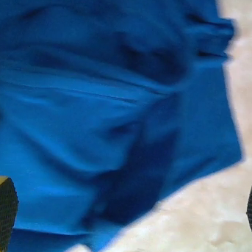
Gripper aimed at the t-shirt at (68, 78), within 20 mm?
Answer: no
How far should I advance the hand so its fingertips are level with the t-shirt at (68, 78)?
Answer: 0.079 m
